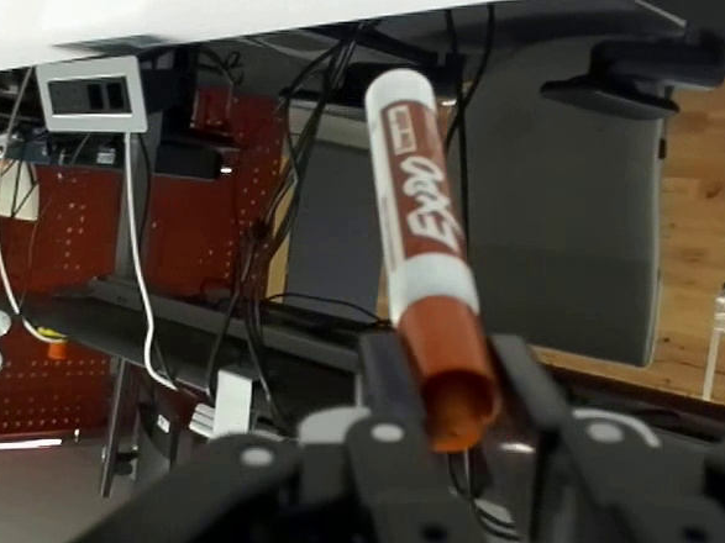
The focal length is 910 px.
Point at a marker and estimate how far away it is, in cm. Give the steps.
Pixel: (431, 284)
Opposite edges: (386, 269), (463, 252)
Size in pixels = sqrt((463 - 386)^2 + (269 - 252)^2) = 79 px
Real size ≈ 1.6 cm
Depth = focal length * real size / size in pixels = 910 * 1.6 / 79 = 18.4 cm
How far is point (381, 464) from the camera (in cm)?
12.0
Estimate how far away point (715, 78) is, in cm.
135.8
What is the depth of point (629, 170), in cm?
143.6
